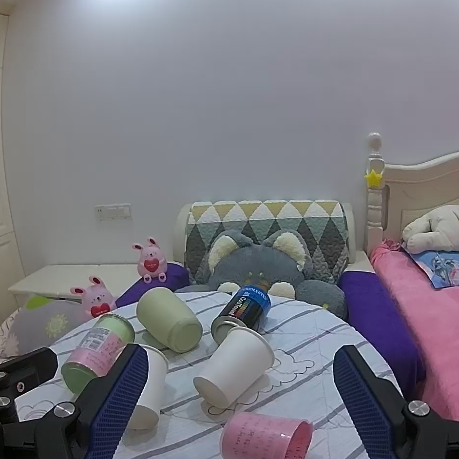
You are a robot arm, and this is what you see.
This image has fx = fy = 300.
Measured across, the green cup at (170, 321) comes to 3in.
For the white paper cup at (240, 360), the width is 2in.
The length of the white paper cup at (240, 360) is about 4in.
